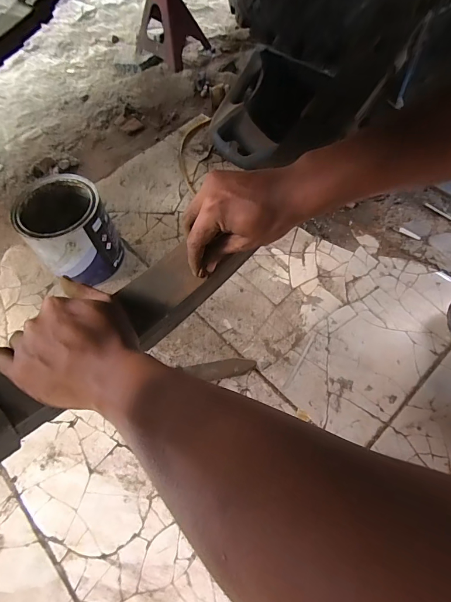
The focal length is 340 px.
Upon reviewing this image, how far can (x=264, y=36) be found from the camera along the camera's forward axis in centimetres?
102.3

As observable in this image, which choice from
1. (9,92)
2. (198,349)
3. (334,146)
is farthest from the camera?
(9,92)

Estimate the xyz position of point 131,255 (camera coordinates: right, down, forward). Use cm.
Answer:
(-19.5, -9.4, 71.8)

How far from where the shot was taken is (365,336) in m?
0.611

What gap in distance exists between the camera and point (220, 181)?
12.88 inches

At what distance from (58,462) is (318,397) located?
427 millimetres

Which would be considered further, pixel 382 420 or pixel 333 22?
pixel 333 22

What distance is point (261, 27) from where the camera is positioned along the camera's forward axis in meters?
1.007

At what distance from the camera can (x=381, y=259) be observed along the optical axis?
70.1 cm

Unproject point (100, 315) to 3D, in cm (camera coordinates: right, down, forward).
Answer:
(-10.9, 1.3, 30.4)

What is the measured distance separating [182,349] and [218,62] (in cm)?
89.3

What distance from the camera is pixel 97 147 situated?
87.3 centimetres

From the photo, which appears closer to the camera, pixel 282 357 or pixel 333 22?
pixel 282 357

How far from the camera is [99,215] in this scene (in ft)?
2.003

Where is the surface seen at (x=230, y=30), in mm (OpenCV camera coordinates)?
(15, -879, 1144)

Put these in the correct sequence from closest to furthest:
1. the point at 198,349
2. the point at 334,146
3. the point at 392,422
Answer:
the point at 334,146, the point at 392,422, the point at 198,349

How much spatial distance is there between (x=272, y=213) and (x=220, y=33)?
113.5cm

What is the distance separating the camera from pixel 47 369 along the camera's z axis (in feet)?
0.924

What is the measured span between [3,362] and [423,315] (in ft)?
2.094

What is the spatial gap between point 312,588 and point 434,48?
1.296 meters

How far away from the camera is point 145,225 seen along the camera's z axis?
0.759m

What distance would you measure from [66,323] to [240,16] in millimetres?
1167

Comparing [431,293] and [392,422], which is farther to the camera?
[431,293]
